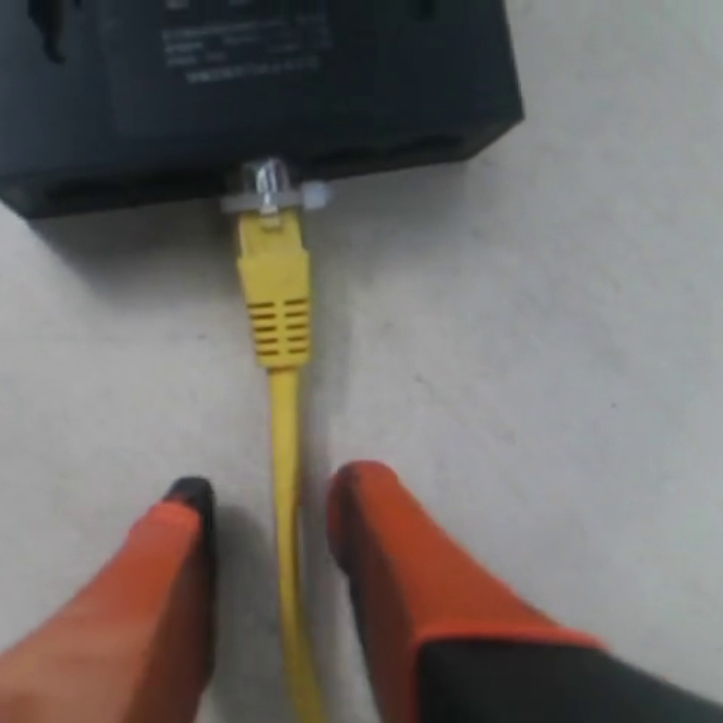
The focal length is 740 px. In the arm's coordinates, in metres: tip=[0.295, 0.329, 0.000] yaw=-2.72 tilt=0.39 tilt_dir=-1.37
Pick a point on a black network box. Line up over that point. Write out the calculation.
Black network box: pixel (231, 92)
Spot straight below the gripper: (283, 536)
Offset right in the image ~ -0.010 m
Offset up in the image ~ 0.067 m
Image right, in the arm's axes = (cos(yaw), sin(yaw)) = (cos(-2.72), sin(-2.72)) = (-0.912, -0.409)
Image up, in the arm's axes = (-sin(yaw), cos(yaw)) = (0.409, -0.912)
Move = offset right * image right + offset up * image up = -0.010 * (-0.912, -0.409) + 0.067 * (0.409, -0.912) = (0.037, -0.057) m
Target = tip + move = (0.295, 0.329) + (0.037, -0.057) = (0.332, 0.272) m
Length of the move = sqrt(0.037**2 + (-0.057)**2) = 0.068 m
Lined up before the move (within 0.02 m)? 0.068 >= 0.02, so no
